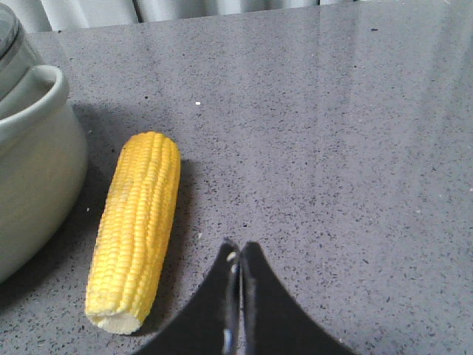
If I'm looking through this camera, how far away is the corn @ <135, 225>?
About 9.3 inches from the camera.

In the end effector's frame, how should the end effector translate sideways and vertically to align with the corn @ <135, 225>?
Go 2.6 inches to the left and 1.8 inches down.

